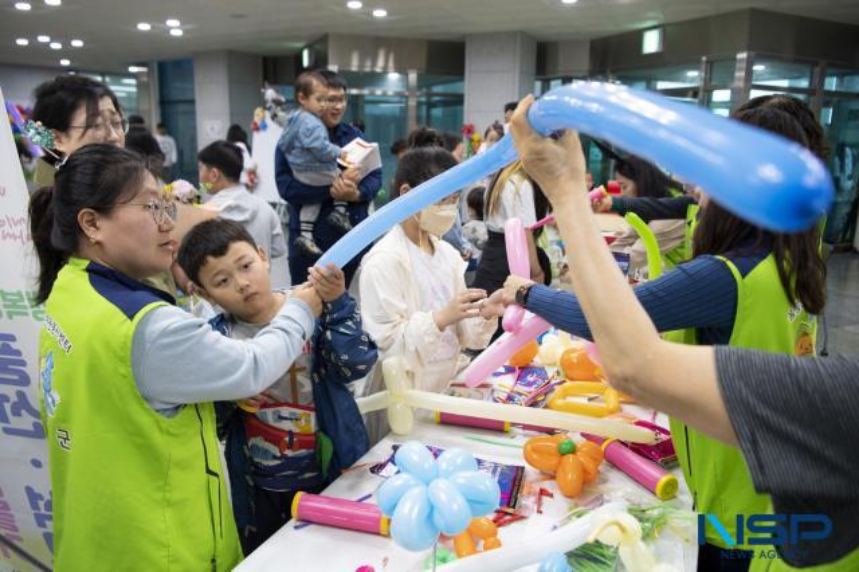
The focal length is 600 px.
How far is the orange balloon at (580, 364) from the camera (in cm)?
211.9
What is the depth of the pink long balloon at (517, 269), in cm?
174.8
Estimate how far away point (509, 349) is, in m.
1.72
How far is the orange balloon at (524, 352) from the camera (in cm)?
224.4
